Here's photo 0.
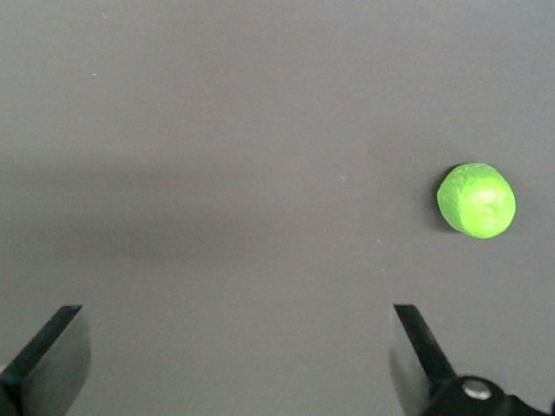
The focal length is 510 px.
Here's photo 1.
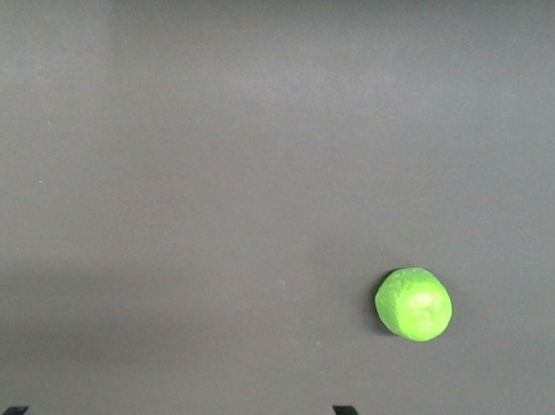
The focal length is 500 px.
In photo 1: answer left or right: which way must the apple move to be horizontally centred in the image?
left
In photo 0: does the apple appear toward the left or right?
right
